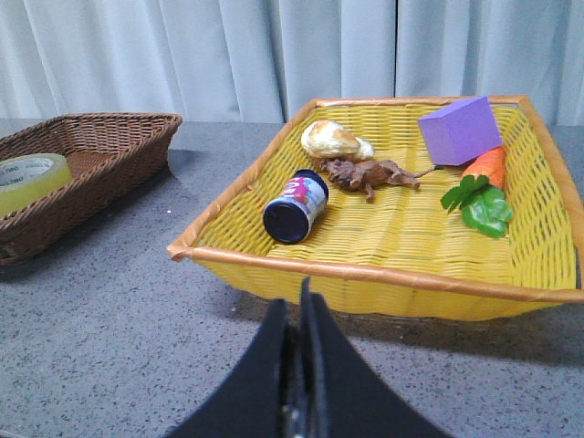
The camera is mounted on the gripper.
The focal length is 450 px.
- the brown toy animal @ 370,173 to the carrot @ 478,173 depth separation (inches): 3
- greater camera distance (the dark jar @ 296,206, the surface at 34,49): surface at 34,49
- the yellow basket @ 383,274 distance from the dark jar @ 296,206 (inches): 6
